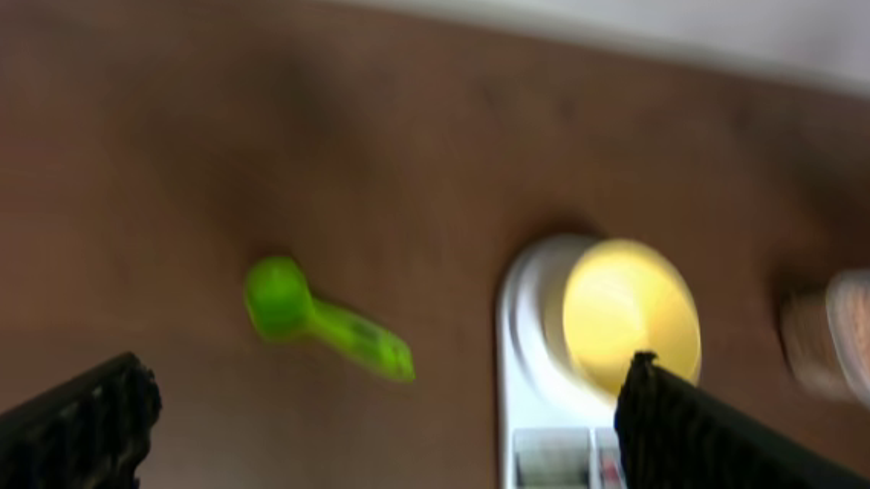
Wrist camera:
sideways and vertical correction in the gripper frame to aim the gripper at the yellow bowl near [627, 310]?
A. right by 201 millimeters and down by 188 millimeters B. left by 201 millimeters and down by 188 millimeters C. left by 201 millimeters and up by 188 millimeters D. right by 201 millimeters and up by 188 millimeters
A
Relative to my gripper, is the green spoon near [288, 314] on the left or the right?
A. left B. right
A
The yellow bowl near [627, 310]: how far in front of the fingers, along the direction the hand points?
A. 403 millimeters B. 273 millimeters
B
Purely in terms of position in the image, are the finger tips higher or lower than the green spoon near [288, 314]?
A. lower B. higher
A
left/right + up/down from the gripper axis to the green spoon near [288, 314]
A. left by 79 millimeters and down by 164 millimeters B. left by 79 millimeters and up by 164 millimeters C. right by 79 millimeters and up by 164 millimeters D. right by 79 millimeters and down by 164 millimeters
A
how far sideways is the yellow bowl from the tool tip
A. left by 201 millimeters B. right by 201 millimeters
B
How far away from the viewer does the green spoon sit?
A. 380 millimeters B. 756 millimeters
A
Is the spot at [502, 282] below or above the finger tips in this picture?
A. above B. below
A
